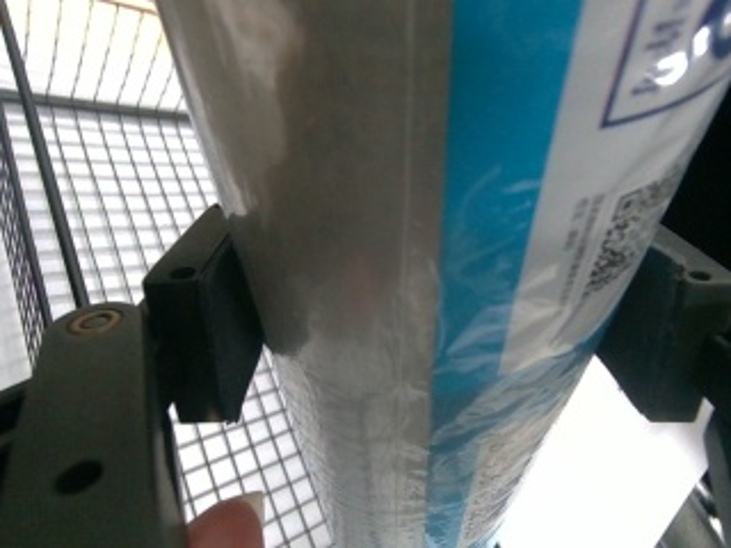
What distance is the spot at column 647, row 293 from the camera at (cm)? Maybe 8.6 cm.
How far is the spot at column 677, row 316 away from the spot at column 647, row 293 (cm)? roughly 0.8 cm
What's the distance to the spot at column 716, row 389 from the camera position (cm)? The camera is 7.7 cm from the spot at column 716, row 389.
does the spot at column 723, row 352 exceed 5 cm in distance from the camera Yes.
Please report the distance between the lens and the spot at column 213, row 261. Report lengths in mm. 83 mm, roughly.
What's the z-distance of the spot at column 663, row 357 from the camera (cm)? 8.2 cm or so.
